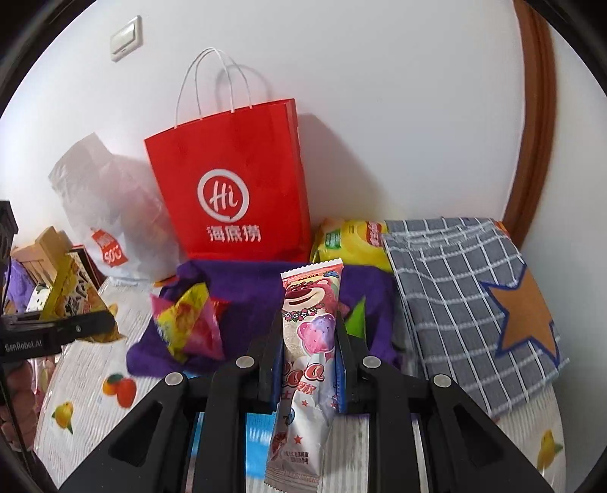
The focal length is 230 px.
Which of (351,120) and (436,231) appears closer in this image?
(351,120)

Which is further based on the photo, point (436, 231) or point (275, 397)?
point (436, 231)

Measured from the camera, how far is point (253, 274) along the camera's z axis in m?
0.381

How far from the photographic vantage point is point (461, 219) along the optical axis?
0.364m

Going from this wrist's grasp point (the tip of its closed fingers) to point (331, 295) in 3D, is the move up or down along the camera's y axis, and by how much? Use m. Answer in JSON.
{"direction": "up", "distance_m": 0.019}

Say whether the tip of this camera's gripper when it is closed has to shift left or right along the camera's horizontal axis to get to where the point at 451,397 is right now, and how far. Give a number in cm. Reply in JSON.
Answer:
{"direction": "right", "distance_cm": 4.2}

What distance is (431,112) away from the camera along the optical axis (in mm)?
300

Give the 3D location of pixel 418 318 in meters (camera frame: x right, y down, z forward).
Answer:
(0.129, 0.070, 0.246)

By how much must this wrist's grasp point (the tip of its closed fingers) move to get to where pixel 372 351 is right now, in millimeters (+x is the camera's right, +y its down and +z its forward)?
(72, 69, 114)

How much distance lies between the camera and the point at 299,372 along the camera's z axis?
0.083 meters

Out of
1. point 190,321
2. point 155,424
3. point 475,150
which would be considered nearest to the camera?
point 155,424

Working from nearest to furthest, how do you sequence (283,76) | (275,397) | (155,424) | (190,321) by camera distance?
(155,424)
(275,397)
(190,321)
(283,76)

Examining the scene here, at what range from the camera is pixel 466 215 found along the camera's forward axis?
0.418m

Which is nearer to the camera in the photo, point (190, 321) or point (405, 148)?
point (190, 321)

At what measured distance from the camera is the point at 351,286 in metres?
0.341

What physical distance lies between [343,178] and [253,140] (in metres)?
0.194

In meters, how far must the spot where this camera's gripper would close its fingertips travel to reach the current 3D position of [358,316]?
0.129

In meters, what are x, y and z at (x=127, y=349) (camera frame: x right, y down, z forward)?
(-0.303, 0.152, 0.284)

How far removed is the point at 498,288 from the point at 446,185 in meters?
0.220

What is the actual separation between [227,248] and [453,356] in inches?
14.48

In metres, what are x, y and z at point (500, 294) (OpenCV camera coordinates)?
(0.306, 0.056, 0.274)

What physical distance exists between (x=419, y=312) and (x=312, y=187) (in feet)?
0.925

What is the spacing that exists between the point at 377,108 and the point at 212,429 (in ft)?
1.362

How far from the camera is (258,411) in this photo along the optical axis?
0.062 meters

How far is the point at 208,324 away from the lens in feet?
0.916

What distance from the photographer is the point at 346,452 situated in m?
0.180

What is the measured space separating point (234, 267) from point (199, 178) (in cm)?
16.1
